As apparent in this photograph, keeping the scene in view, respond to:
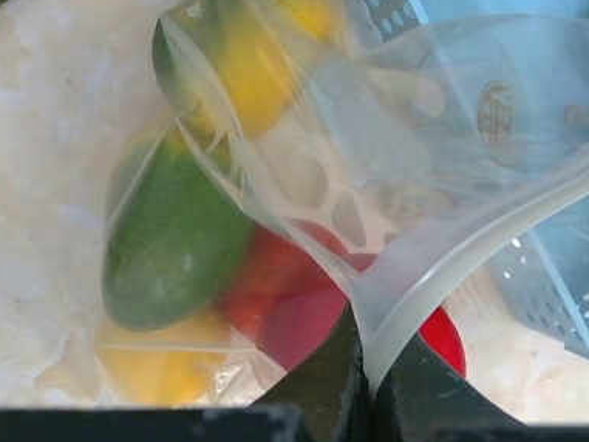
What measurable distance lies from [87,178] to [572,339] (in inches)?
10.58

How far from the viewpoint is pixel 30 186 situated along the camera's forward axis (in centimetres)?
31.3

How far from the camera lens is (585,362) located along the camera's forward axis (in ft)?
1.30

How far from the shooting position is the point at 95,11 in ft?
1.04

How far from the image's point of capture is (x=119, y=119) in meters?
0.32

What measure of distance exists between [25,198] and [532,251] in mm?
254

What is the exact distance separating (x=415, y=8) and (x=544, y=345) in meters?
0.24

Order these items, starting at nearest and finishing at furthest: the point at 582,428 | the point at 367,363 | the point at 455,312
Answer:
the point at 582,428, the point at 367,363, the point at 455,312

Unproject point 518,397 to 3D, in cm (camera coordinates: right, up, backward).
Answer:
(14.9, -11.8, -38.5)

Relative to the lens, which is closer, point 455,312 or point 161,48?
point 161,48

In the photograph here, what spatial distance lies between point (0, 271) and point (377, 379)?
26.7 cm

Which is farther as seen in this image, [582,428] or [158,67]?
[158,67]

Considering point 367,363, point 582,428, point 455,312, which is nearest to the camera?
point 582,428

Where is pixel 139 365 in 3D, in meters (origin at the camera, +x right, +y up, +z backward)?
(-0.079, -0.075, -0.324)

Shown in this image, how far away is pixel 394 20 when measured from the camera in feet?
0.98

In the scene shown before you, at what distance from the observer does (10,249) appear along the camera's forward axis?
1.026ft

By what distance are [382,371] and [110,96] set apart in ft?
0.86

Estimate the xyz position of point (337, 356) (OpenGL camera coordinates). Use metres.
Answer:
(0.008, -0.024, -0.105)

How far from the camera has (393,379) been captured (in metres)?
0.09

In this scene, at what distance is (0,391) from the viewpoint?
0.31 m

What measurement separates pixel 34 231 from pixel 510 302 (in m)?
0.27

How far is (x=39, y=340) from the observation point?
317mm
